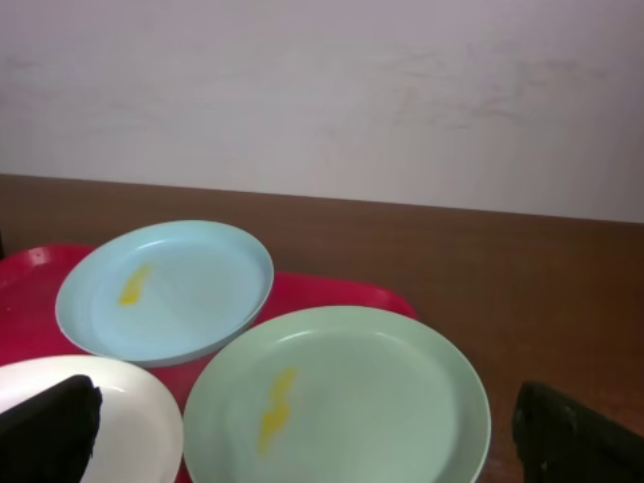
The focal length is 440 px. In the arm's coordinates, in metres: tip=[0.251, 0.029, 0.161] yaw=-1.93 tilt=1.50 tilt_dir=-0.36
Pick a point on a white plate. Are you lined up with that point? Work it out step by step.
White plate: at (138, 440)
Going straight down, the gripper lands: below the picture
Error right in the picture ≈ -0.104 m
Error up in the picture ≈ 0.113 m
Picture right, in the arm's axes = (cos(yaw), sin(yaw)) = (cos(-1.93), sin(-1.93)) = (-0.352, -0.936)
Picture up, in the arm's axes = (-sin(yaw), cos(yaw)) = (0.936, -0.352)
Move = error right * picture right + error up * picture up = -0.104 * (-0.352, -0.936) + 0.113 * (0.936, -0.352) = (0.142, 0.058) m
Target = tip + move = (0.251, 0.029) + (0.142, 0.058) = (0.393, 0.087) m
Length of the move = sqrt(0.142^2 + 0.058^2) = 0.153 m
Lined up (within 0.02 m)? 0.153 >= 0.02, so no
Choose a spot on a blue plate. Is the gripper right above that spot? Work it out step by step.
Blue plate: at (163, 295)
Going straight down, the gripper lands: below the picture
Error right in the picture ≈ -0.131 m
Error up in the picture ≈ 0.260 m
Picture right, in the arm's axes = (cos(yaw), sin(yaw)) = (cos(-1.93), sin(-1.93)) = (-0.352, -0.936)
Picture up, in the arm's axes = (-sin(yaw), cos(yaw)) = (0.936, -0.352)
Move = error right * picture right + error up * picture up = -0.131 * (-0.352, -0.936) + 0.260 * (0.936, -0.352) = (0.289, 0.031) m
Target = tip + move = (0.251, 0.029) + (0.289, 0.031) = (0.540, 0.060) m
Length of the move = sqrt(0.289^2 + 0.031^2) = 0.291 m
Lined up (within 0.02 m)? 0.291 >= 0.02, so no
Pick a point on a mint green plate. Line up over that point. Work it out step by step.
Mint green plate: at (377, 409)
Going straight down, the gripper lands: below the picture
Error right in the picture ≈ 0.049 m
Error up in the picture ≈ 0.133 m
Picture right, in the arm's axes = (cos(yaw), sin(yaw)) = (cos(-1.93), sin(-1.93)) = (-0.352, -0.936)
Picture up, in the arm's axes = (-sin(yaw), cos(yaw)) = (0.936, -0.352)
Move = error right * picture right + error up * picture up = 0.049 * (-0.352, -0.936) + 0.133 * (0.936, -0.352) = (0.107, -0.093) m
Target = tip + move = (0.251, 0.029) + (0.107, -0.093) = (0.358, -0.064) m
Length of the move = sqrt(0.107^2 + (-0.093)^2) = 0.142 m
Lined up before the move (within 0.02 m)? 0.142 >= 0.02, so no
